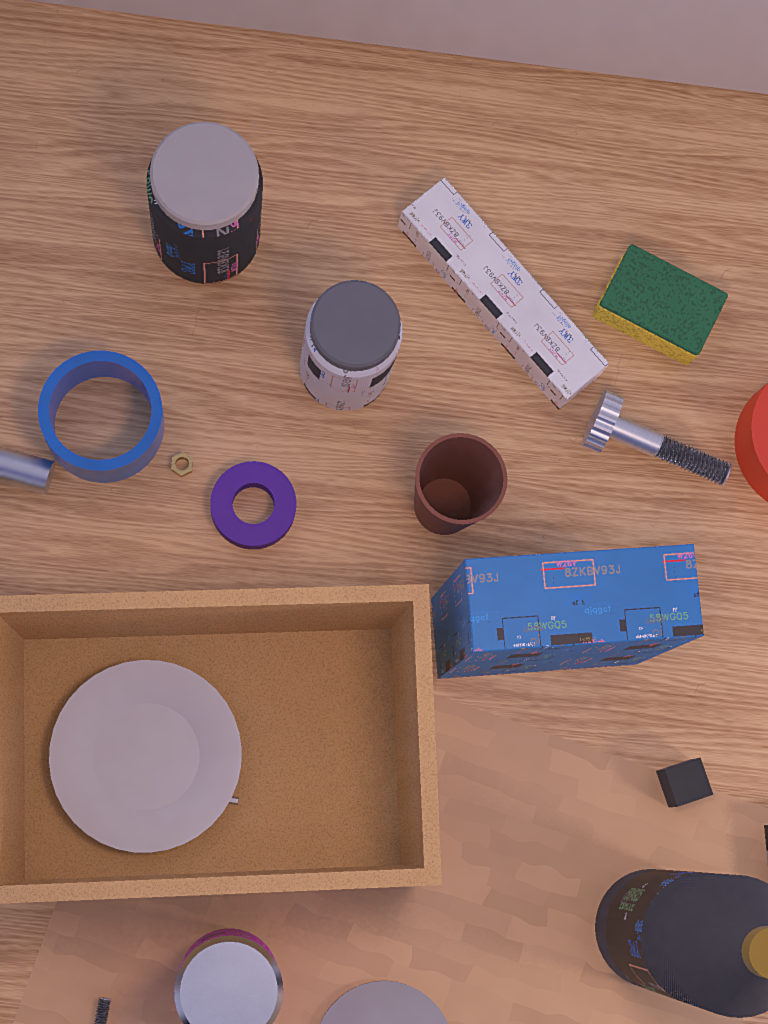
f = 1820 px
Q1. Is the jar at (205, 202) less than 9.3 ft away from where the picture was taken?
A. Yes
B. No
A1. A

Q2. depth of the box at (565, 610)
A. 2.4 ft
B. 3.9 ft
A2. B

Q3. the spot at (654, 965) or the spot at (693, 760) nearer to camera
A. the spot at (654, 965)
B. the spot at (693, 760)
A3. A

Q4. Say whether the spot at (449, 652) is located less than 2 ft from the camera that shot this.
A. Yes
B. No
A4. B

